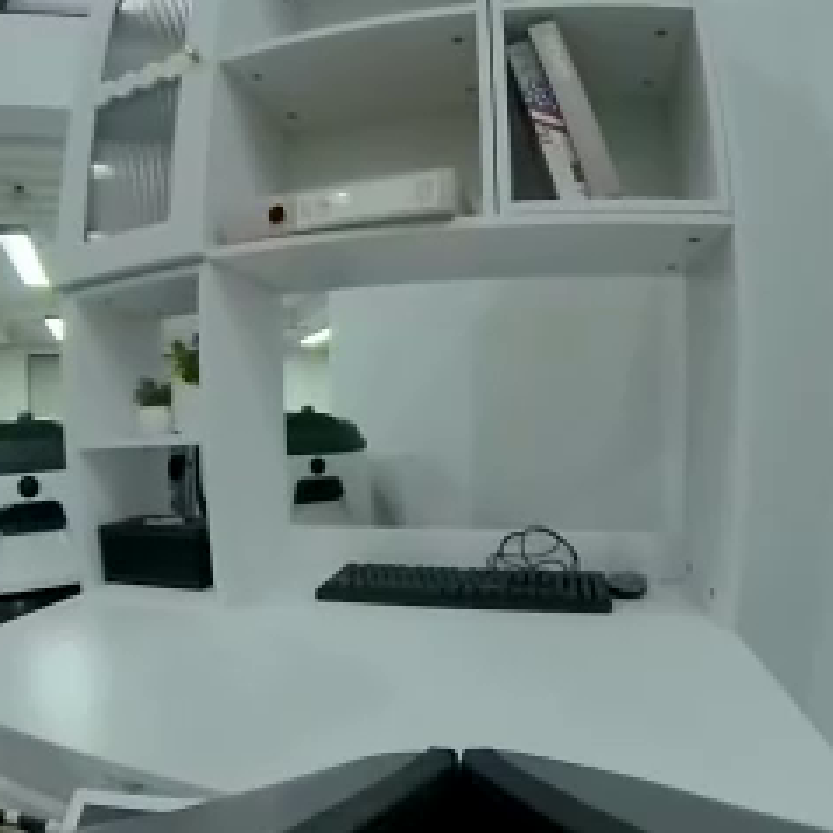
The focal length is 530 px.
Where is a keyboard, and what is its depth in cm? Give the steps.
Position in the image: (376, 586)
Endpoints: (327, 582), (607, 593)
Size in the image = √((607 - 327)² + (593 - 582)²) = 280 px
True size ≈ 40.8 cm
Distance from the camera = focal length · true size / size in the image = 530 · 40.8 / 280 = 77.2 cm
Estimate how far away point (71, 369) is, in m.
0.692
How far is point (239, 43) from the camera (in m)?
0.634
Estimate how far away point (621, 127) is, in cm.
74.3
